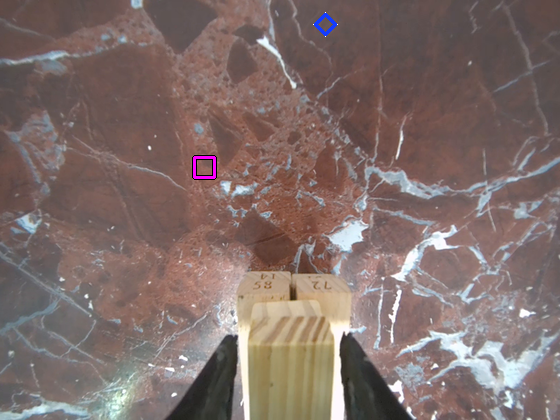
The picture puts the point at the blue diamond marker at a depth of 11 centimeters.
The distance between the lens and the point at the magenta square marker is 13 centimeters.
